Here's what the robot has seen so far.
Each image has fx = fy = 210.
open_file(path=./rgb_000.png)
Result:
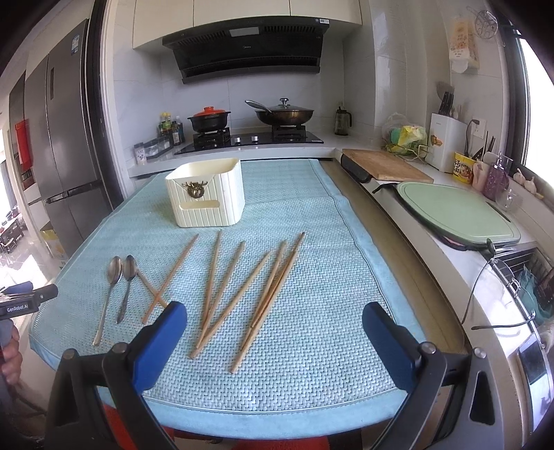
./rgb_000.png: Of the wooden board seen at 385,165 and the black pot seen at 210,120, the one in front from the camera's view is the wooden board.
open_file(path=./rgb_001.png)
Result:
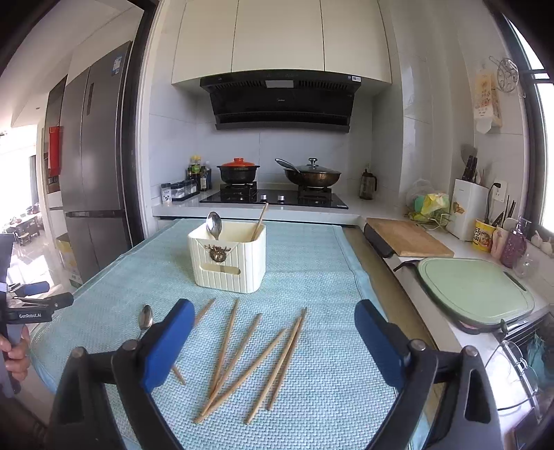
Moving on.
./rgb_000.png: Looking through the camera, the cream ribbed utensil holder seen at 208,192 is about 428mm away.
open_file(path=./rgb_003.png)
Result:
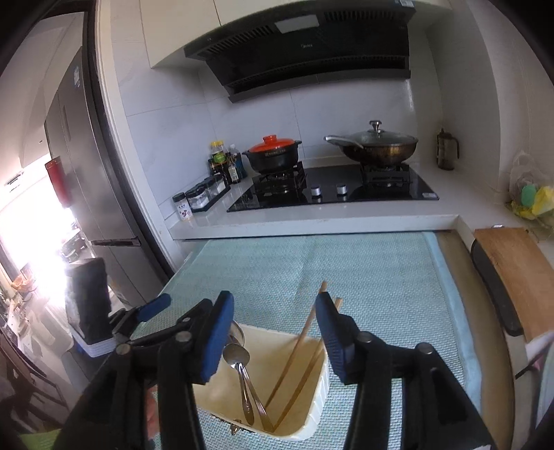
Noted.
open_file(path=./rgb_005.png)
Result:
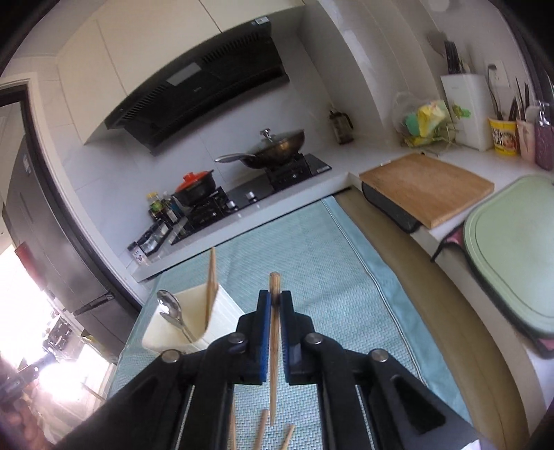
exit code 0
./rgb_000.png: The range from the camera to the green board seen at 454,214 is 340mm.
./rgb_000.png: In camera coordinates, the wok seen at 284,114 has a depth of 939mm.
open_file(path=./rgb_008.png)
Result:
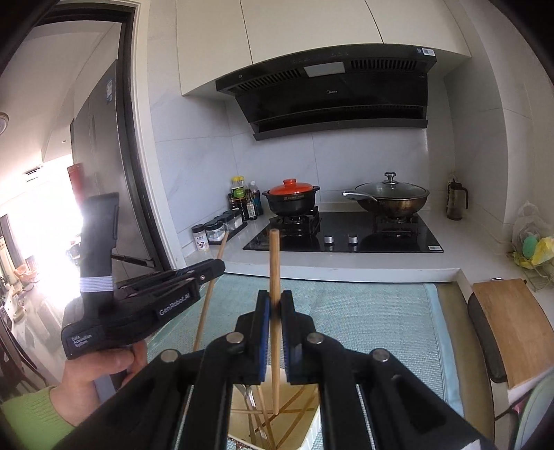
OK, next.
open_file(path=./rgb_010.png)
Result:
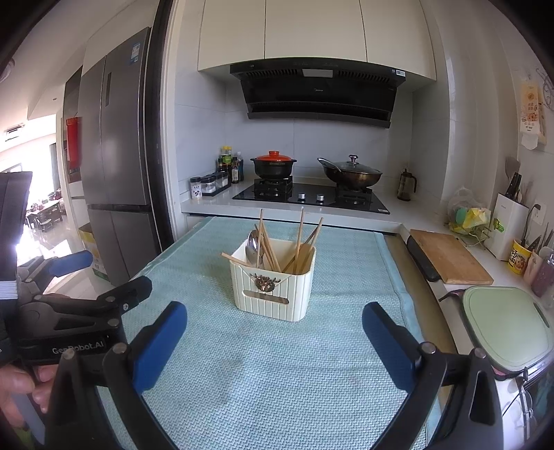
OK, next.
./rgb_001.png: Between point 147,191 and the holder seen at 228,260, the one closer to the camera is the holder seen at 228,260.
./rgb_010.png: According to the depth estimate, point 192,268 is 600mm from the camera.
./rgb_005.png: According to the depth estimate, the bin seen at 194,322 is 370mm from the camera.
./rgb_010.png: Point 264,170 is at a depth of 1090mm.
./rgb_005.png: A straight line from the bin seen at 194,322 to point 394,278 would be 378mm long.
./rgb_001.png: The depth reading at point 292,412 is 214mm.
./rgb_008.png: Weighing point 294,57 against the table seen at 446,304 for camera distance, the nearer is the table seen at 446,304.
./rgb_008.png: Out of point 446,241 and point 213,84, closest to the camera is point 446,241.
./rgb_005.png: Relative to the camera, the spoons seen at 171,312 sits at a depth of 365mm.
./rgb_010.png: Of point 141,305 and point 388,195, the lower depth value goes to point 141,305.
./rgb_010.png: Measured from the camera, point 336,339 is 384mm away.
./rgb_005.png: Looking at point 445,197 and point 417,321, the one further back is point 445,197.
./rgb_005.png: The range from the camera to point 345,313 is 328mm.
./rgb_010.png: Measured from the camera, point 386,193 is 1251mm away.
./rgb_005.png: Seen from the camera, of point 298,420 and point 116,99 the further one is point 116,99.
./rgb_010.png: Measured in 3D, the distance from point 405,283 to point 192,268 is 636mm.
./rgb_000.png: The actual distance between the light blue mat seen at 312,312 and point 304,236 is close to 185mm.
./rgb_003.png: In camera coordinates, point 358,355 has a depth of 70mm.
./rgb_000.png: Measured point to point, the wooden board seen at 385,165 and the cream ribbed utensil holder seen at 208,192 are 543mm apart.
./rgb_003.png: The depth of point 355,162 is 953mm.
